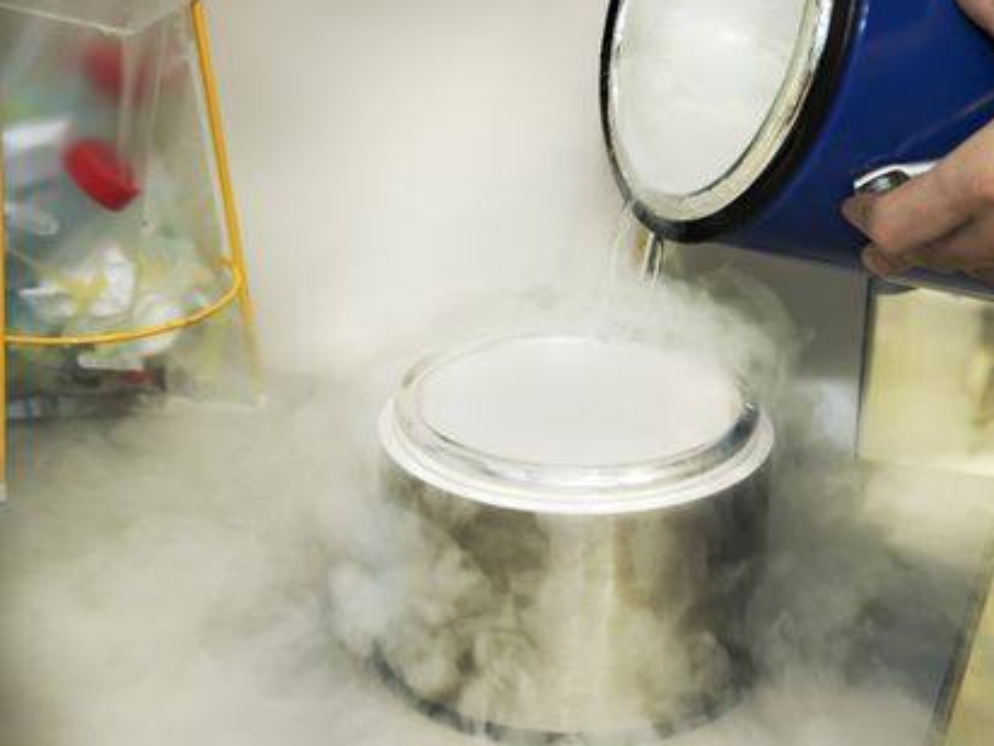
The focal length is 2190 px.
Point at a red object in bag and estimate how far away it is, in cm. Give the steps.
Location: (102, 175)
Endpoints: (71, 146), (131, 201)
Size in pixels = √((131 − 71)² + (201 − 146)²) = 81 px
Real size ≈ 4.3 cm
Depth = focal length × real size / size in pixels = 2190 × 4.3 / 81 = 116.3 cm
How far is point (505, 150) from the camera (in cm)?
123.2
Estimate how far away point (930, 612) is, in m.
1.11
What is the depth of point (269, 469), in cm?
119.6
